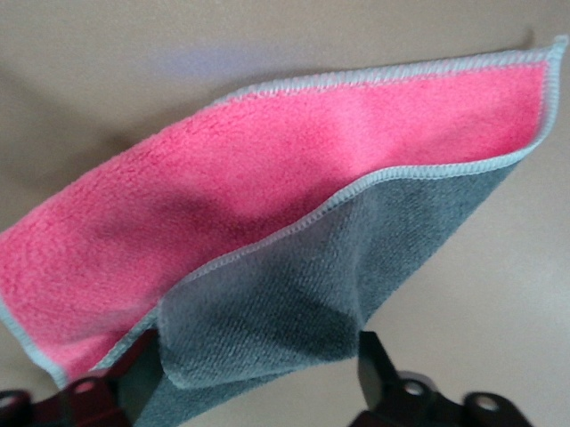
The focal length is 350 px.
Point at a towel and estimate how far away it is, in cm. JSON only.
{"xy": [250, 233], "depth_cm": 15.0}
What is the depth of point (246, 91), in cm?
12.6
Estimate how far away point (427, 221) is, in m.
0.159
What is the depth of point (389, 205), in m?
0.155
